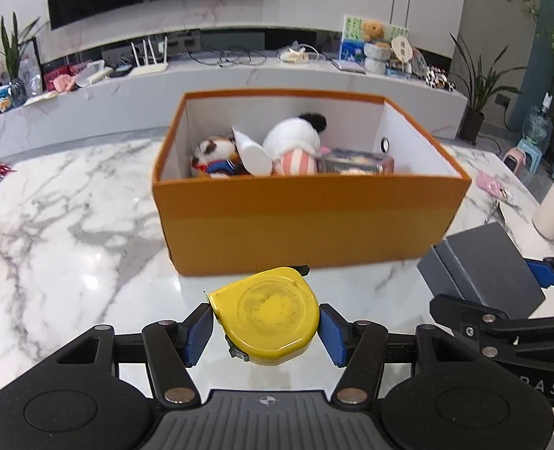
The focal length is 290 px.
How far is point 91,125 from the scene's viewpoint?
129.9cm

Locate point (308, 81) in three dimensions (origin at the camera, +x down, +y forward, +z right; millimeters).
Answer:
(-702, 1314, 159)

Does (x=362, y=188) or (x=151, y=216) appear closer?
(x=362, y=188)

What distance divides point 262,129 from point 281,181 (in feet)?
0.703

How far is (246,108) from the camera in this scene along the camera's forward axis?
1.237ft

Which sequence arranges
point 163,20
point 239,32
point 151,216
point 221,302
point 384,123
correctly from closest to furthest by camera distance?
1. point 221,302
2. point 151,216
3. point 384,123
4. point 163,20
5. point 239,32

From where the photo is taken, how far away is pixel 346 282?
0.949 feet

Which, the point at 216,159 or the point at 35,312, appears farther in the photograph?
the point at 216,159

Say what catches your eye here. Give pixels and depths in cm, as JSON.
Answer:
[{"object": "black ear", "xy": [315, 122], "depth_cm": 36.6}, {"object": "yellow tape measure", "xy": [271, 315], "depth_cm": 13.5}, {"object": "open orange cardboard box", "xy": [304, 221], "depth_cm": 24.7}, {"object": "printed carton", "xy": [355, 162], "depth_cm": 33.4}, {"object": "marble bench", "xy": [68, 221], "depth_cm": 33.0}, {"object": "white tube", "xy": [251, 152], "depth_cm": 31.0}]

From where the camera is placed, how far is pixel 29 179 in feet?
1.332

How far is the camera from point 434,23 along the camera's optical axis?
125.3cm

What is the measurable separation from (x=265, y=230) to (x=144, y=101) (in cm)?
137.1

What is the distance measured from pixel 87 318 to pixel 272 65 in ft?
4.518

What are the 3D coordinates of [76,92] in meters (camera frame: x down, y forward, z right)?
(-0.713, 1.151, -1.037)

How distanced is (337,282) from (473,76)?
1.894 meters

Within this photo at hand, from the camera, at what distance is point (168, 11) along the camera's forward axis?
1.158 metres

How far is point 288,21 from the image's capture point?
1.286 meters

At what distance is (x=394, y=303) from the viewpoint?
272 mm
